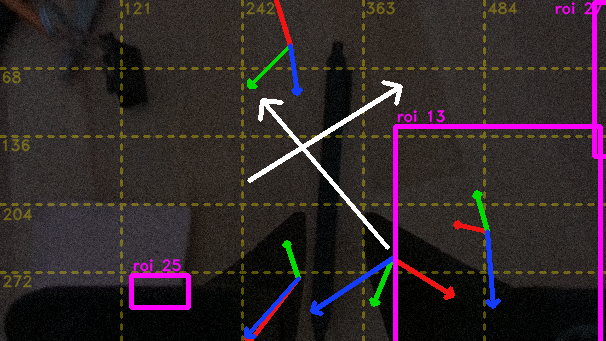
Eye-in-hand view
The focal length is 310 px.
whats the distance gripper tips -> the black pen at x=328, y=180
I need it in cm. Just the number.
4.1
